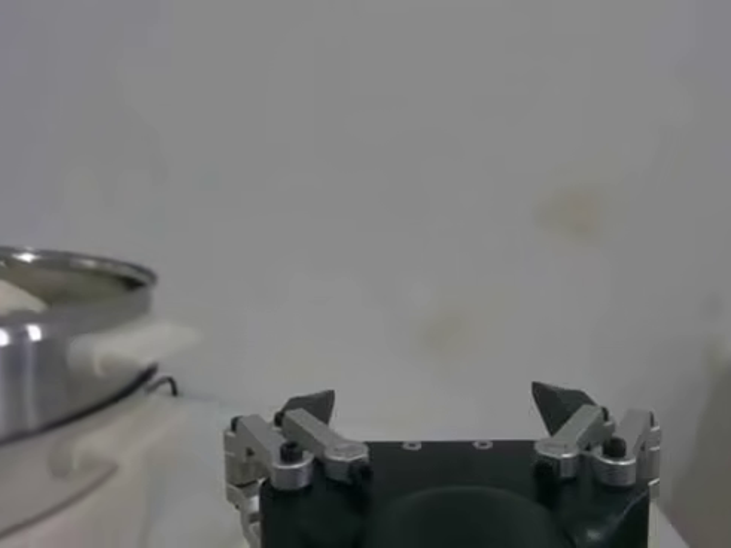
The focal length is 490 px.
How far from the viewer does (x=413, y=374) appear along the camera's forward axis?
0.667 m

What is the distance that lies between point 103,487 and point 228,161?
457mm

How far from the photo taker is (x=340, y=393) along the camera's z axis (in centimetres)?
68.4

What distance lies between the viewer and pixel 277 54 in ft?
2.200

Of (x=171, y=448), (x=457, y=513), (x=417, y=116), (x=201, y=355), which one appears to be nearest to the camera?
(x=457, y=513)

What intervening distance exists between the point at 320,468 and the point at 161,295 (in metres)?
0.619

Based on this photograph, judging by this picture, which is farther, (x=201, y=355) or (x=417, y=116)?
(x=201, y=355)

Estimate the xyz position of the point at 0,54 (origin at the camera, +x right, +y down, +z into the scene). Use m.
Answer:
(-0.501, -0.303, 0.731)

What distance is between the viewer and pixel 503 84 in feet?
2.014

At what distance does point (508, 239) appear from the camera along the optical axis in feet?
2.066

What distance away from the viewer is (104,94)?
28.18 inches

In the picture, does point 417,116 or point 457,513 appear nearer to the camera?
point 457,513

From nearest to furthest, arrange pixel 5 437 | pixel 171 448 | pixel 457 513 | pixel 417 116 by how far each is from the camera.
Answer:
pixel 457 513, pixel 5 437, pixel 171 448, pixel 417 116

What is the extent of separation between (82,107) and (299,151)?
12.38 inches

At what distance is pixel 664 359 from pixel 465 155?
38.1cm

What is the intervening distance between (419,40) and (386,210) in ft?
0.725

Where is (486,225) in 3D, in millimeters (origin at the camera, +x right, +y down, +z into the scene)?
(159, -63, 632)

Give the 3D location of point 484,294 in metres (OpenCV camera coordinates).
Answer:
(0.159, 0.027, 0.642)

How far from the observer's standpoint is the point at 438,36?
2.048 ft

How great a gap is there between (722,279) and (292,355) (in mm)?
584

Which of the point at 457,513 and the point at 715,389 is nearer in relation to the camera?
the point at 457,513

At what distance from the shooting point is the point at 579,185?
2.002 feet

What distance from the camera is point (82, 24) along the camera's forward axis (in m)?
0.715
